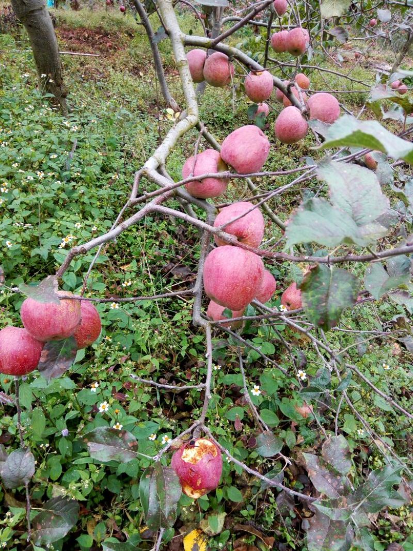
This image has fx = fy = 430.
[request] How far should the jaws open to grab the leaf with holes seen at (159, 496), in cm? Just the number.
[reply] 5.0
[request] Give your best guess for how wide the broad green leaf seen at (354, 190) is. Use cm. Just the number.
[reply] 4.5
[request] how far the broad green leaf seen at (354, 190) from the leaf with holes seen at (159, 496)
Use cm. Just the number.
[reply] 40.4
